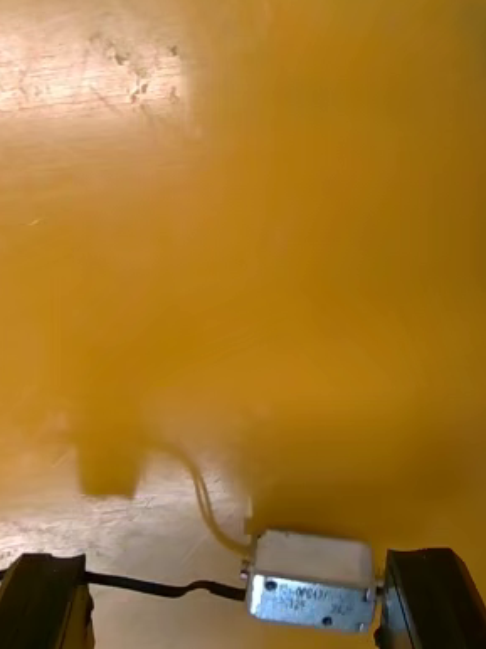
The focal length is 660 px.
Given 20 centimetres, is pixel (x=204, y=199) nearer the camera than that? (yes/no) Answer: Yes.
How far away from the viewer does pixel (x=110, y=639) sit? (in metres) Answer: 0.131
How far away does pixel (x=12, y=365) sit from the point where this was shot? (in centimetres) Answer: 10.9
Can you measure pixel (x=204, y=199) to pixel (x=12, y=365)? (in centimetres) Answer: 4.2
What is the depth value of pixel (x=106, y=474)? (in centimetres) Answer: 11.7
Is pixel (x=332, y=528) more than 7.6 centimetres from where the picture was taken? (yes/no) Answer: Yes.
